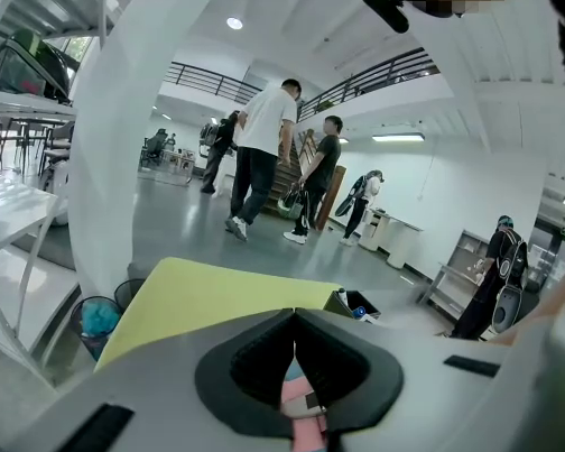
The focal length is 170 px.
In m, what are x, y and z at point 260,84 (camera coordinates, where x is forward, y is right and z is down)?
(4.478, -0.743, -4.481)

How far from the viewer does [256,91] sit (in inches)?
177.83

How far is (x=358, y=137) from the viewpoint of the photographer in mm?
3725

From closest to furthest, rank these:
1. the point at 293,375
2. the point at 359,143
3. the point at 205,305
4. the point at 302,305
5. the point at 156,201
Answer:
the point at 293,375 → the point at 205,305 → the point at 302,305 → the point at 156,201 → the point at 359,143

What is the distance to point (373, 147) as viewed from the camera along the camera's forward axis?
3.391 metres

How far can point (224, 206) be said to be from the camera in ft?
7.907

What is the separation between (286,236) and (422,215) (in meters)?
2.351

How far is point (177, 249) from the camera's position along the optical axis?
1.096 meters

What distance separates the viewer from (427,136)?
2295 millimetres

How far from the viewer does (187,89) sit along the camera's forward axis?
4.008 meters

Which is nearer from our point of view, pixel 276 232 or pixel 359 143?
pixel 276 232

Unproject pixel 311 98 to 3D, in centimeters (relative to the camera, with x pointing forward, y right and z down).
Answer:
(480.2, 90.2, -424.5)

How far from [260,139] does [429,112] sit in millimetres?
2391

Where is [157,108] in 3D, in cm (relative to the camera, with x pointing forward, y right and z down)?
(416.1, -405.8, -375.9)

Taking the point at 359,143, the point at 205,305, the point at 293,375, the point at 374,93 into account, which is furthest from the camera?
the point at 359,143

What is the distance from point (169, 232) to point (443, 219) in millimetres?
3533

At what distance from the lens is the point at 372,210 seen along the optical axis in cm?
274.5

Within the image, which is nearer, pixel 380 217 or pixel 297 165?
pixel 380 217

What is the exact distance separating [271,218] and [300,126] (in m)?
3.428

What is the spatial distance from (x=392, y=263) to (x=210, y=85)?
261.55 inches

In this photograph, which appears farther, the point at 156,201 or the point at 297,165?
the point at 297,165

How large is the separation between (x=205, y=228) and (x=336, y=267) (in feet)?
4.597

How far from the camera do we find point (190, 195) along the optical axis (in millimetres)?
2334
